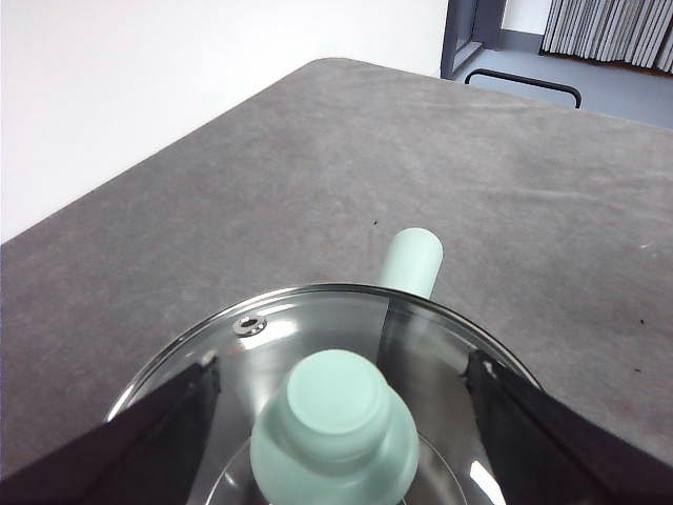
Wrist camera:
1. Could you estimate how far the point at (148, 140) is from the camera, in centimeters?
About 55.7 cm.
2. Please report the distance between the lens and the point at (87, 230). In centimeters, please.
About 46.2 cm.
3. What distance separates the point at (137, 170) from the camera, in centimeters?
About 54.0 cm.
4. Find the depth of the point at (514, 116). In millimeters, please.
About 649 mm.
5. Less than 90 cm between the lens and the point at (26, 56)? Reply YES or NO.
YES.
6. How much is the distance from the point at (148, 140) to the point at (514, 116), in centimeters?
About 47.0 cm.
